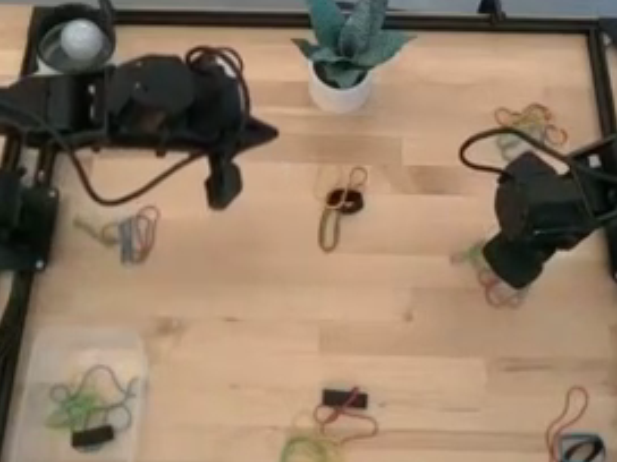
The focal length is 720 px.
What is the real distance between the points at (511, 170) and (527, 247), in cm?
8.9
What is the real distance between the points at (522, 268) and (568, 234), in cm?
6.2
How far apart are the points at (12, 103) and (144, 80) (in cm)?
13.6
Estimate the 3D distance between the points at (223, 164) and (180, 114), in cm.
7.1
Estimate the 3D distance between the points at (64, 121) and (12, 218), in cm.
27.9
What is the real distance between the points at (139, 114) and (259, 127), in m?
0.18
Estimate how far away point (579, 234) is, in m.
0.78
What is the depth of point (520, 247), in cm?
81.4
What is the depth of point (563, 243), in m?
0.82
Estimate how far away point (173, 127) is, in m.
0.77
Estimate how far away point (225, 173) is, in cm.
76.9
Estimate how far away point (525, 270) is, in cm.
80.5
